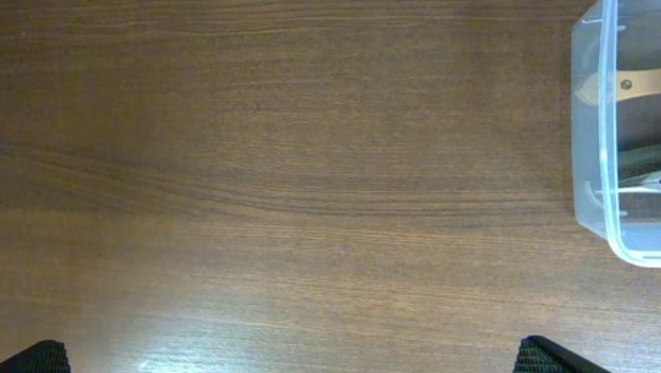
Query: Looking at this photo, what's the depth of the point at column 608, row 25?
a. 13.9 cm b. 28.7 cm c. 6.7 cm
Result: b.
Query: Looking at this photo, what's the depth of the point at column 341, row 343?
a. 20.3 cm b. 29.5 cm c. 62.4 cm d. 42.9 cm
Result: d.
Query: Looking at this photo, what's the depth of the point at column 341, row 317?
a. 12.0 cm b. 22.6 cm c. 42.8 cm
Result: c.
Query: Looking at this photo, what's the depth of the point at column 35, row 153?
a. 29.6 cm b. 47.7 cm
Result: b.
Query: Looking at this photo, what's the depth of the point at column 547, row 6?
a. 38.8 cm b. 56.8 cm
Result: a.
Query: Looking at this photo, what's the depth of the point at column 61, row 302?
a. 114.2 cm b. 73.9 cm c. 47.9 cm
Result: c.
